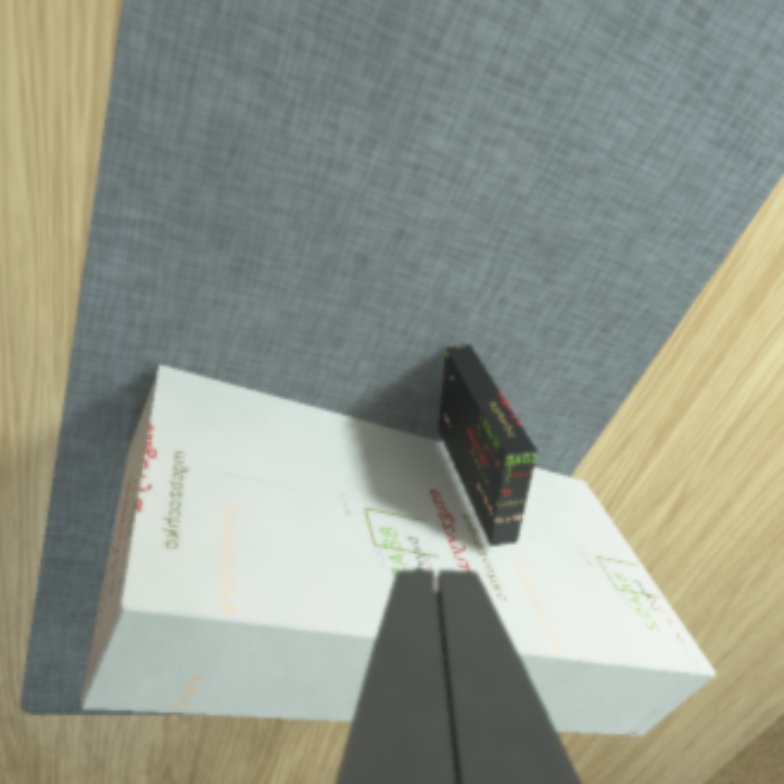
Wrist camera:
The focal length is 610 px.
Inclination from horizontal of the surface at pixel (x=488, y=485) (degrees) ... 89
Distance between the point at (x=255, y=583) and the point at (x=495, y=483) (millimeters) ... 102
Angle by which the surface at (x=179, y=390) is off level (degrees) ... 90
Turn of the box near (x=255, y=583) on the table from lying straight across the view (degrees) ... 28
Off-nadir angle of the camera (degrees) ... 38
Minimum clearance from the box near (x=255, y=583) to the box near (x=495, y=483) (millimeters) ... 6
